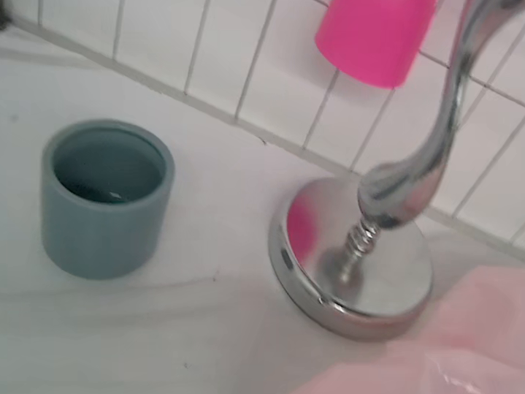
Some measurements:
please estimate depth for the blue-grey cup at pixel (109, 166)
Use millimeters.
About 338 mm
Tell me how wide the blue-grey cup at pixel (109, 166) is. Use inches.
About 2.8 in
